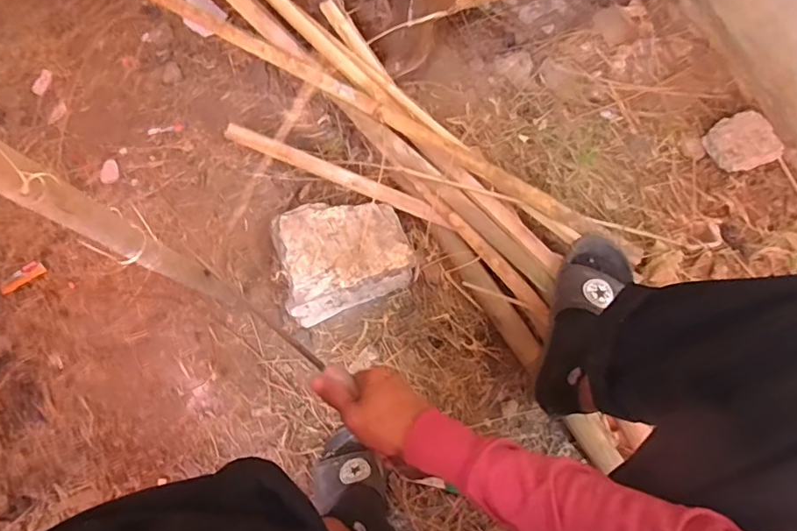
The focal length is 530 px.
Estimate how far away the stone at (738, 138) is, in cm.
87.2
